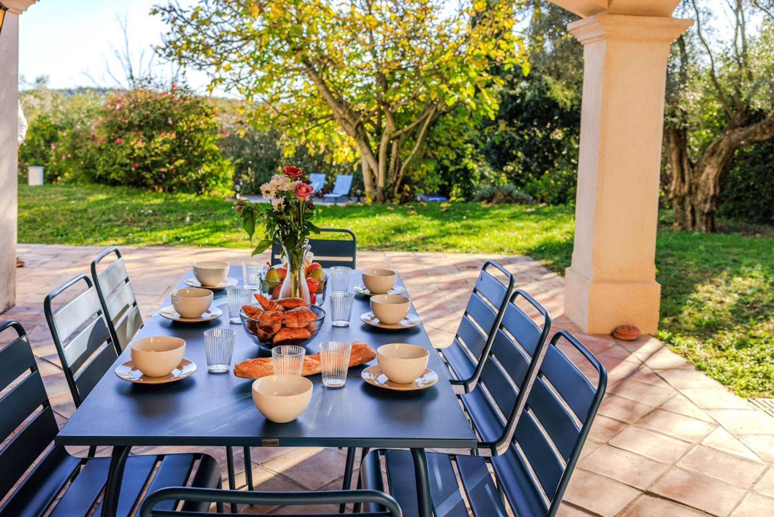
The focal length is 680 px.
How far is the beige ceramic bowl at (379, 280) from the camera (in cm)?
275.2
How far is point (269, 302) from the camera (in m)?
2.145
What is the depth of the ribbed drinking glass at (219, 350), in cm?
186.7
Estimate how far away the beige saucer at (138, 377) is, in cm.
180.0
